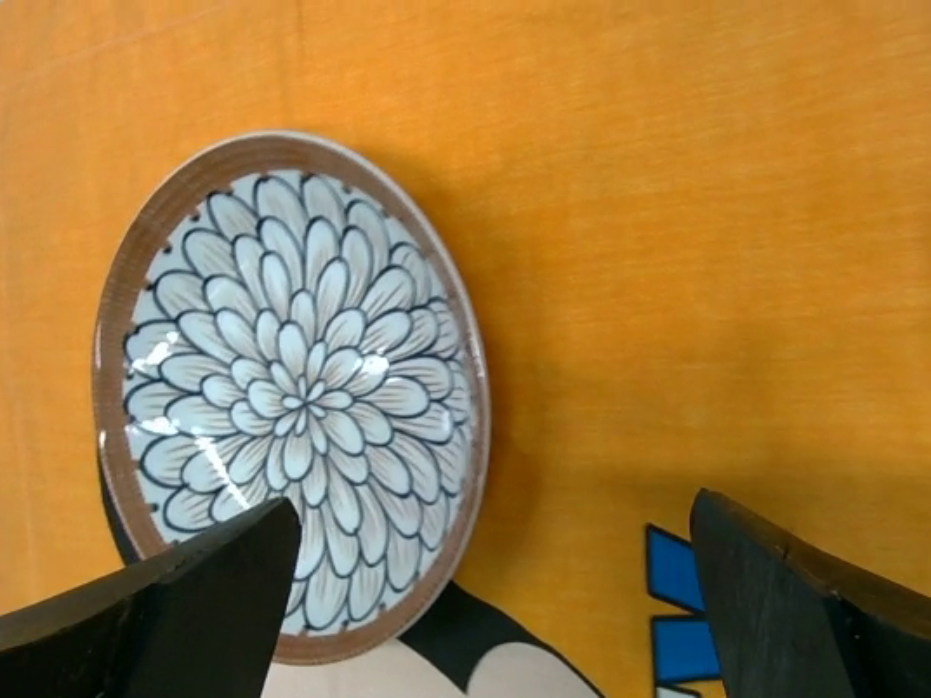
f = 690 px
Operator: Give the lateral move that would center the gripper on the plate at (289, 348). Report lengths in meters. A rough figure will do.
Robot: left 0.09 meters
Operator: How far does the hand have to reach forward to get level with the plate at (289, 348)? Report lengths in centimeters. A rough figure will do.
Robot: 13 centimeters
